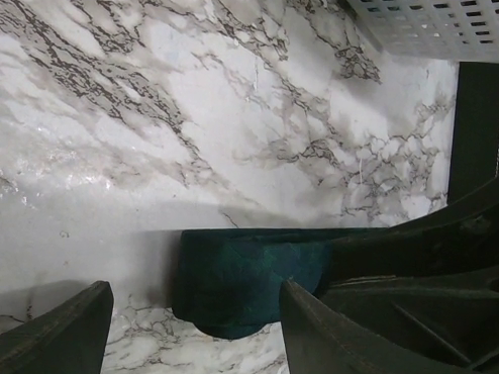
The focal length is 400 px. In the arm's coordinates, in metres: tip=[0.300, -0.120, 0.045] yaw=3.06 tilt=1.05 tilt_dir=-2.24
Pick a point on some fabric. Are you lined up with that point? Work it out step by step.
Fabric: at (233, 270)
Spot straight below the gripper: (145, 280)
Offset right in the picture ~ 0.018 m
Offset up in the picture ~ 0.006 m
Picture right, in the arm's axes = (cos(yaw), sin(yaw)) = (cos(3.06), sin(3.06)) = (-0.997, 0.082)
Picture up, in the arm's axes = (-sin(yaw), cos(yaw)) = (-0.082, -0.997)
Move = offset right * picture right + offset up * picture up = 0.018 * (-0.997, 0.082) + 0.006 * (-0.082, -0.997) = (-0.018, -0.005) m
Goal = tip + move = (0.300, -0.120) + (-0.018, -0.005) = (0.282, -0.125) m
Length of the move = sqrt((-0.018)**2 + (-0.005)**2) = 0.019 m
Lined up (within 0.02 m)? 0.019 < 0.02, so yes
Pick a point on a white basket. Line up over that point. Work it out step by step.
White basket: at (480, 27)
Spot straight below the gripper: (145, 280)
Offset right in the picture ~ 0.172 m
Offset up in the picture ~ 0.134 m
Picture right, in the arm's axes = (cos(yaw), sin(yaw)) = (cos(3.06), sin(3.06)) = (-0.997, 0.082)
Picture up, in the arm's axes = (-sin(yaw), cos(yaw)) = (-0.082, -0.997)
Move = offset right * picture right + offset up * picture up = 0.172 * (-0.997, 0.082) + 0.134 * (-0.082, -0.997) = (-0.182, -0.119) m
Goal = tip + move = (0.300, -0.120) + (-0.182, -0.119) = (0.118, -0.239) m
Length of the move = sqrt((-0.182)**2 + (-0.119)**2) = 0.217 m
Lined up before moving (within 0.02 m)? 0.217 >= 0.02, so no
